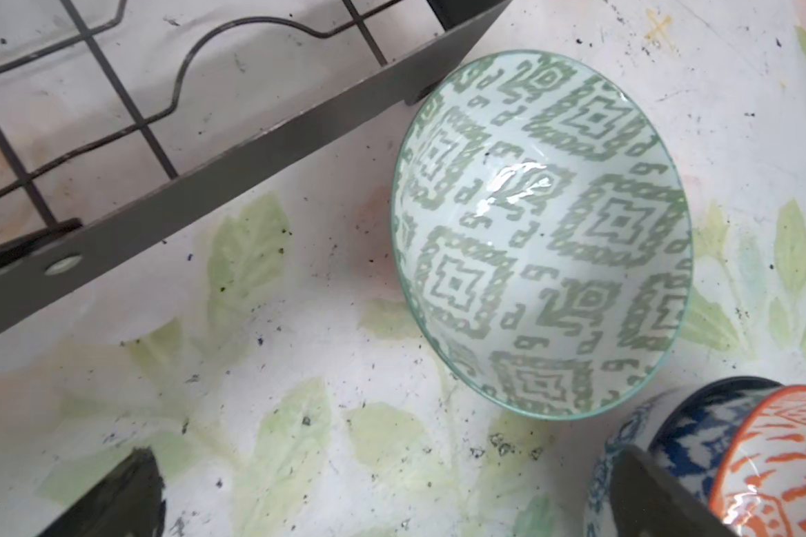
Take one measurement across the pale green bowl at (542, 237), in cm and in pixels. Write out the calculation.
Real size ~ 11.9 cm
Opposite edges: (526, 50), (557, 419)
Size in pixels = sqrt((557 - 526)**2 + (419 - 50)**2) = 370 px
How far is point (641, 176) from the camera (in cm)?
18.7
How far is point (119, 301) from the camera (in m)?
0.167
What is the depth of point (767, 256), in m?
0.263
